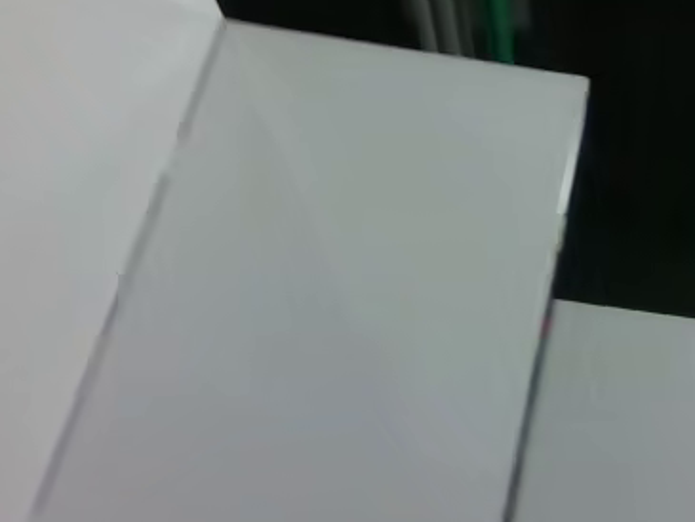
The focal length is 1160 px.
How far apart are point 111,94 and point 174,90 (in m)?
0.126

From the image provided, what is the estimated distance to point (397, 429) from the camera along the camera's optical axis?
1.020 meters

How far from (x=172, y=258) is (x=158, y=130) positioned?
0.426ft

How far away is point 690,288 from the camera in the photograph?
449.7cm

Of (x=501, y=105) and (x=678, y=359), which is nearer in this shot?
(x=501, y=105)

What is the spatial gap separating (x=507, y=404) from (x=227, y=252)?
304 millimetres

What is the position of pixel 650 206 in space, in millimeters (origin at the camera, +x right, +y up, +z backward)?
(1159, 208, -4448)

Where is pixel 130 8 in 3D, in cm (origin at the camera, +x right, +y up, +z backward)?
(-19.9, 23.1, -106.2)

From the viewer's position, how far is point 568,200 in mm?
1118

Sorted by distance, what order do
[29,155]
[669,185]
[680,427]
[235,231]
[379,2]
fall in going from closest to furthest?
[29,155] → [235,231] → [680,427] → [379,2] → [669,185]

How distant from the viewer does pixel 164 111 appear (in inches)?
45.17

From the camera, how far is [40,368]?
0.988 metres

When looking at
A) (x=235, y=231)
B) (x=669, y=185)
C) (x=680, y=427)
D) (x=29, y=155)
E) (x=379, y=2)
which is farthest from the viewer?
(x=669, y=185)

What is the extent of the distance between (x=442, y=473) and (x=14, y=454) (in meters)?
0.360

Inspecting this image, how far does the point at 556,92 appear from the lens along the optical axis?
117.3 centimetres

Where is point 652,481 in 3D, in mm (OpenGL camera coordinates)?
(411, -297, -1576)

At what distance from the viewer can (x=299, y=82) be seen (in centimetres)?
120.2

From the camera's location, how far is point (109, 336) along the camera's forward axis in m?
1.084

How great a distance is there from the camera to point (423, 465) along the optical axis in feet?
3.294

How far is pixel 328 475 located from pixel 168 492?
0.458 ft

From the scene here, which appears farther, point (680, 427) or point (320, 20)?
point (320, 20)

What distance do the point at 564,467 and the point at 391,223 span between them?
0.635m

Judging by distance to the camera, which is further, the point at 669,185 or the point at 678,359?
the point at 669,185
